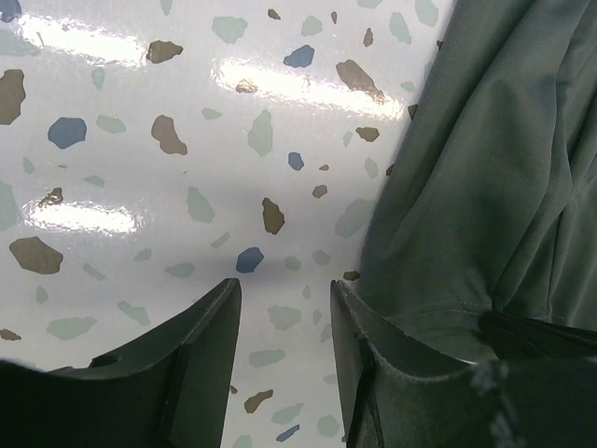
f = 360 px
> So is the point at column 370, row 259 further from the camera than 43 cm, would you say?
no
